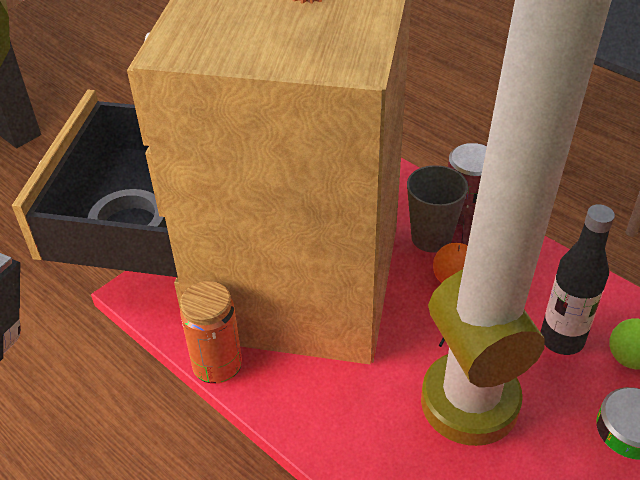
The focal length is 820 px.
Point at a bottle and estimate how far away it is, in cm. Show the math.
Pixel: (578, 285)
Edge pixels: (557, 271), (604, 287)
Size in pixels = √((604 − 557)² + (287 − 271)²) = 50 px
True size ≈ 5.9 cm
Depth = focal length × true size / size in pixels = 820 × 5.9 / 50 = 96.8 cm
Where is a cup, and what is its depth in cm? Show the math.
Pixel: (435, 218)
Edge pixels: (409, 208), (461, 208)
Size in pixels = 461 − 409 = 52 px
True size ≈ 7.3 cm
Depth = focal length × true size / size in pixels = 820 × 7.3 / 52 = 115.1 cm
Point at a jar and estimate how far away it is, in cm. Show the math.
Pixel: (211, 332)
Edge pixels: (185, 337), (236, 327)
Size in pixels = √((236 − 185)² + (337 − 327)²) = 52 px
True size ≈ 6.3 cm
Depth = focal length × true size / size in pixels = 820 × 6.3 / 52 = 99.3 cm
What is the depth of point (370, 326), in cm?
102.2
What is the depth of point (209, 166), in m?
0.879
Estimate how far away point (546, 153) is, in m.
0.700
